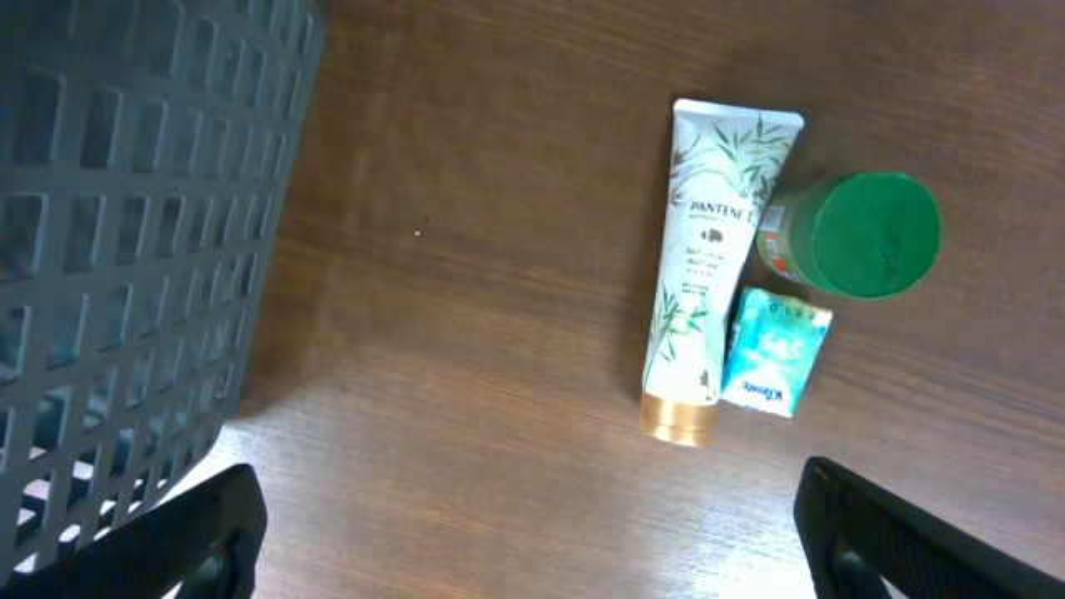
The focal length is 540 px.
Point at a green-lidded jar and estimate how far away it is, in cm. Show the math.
Location: (849, 238)
Opposite edges: (848, 175), (848, 295)
Span in pixels = 295 - 175 = 120 px
Actual span: about 6.1 cm
Depth = focal length * actual span / span in pixels = 540 * 6.1 / 120 = 27.4 cm
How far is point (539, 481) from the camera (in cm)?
39.1
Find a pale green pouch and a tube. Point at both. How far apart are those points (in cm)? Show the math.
Pale green pouch: at (782, 325), depth: about 33.5 cm
Tube: at (734, 140), depth: about 32.6 cm
Difference across the image: about 11.7 cm
Depth difference = 33.5 - 32.6 = 0.9 cm
Distance = sqrt(difference across the image^2 + depth difference^2) = sqrt(11.7^2 + 0.9^2) = 11.7 cm
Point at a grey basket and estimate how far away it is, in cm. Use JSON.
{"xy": [157, 85], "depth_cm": 19.6}
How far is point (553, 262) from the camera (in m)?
0.367
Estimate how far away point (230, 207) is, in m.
0.286
